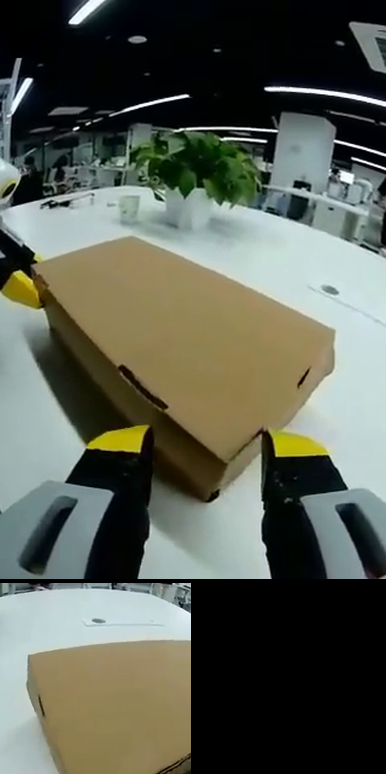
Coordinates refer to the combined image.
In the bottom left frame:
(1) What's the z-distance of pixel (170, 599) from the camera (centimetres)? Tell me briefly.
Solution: Looks like 367.1 cm.
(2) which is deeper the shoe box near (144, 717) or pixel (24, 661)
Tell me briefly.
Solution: I think pixel (24, 661).
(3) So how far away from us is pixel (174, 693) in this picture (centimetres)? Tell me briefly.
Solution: Roughly 14.7 cm from the viewpoint.
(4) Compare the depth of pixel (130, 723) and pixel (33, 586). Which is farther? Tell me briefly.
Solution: I'd go with pixel (33, 586).
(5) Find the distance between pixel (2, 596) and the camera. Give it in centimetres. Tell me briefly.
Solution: 82.5 cm, roughly.
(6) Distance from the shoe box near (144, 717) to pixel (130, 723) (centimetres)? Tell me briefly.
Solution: Close to 1.3 cm.
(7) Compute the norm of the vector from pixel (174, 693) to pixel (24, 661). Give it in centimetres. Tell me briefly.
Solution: Straight line: 28.1 cm.
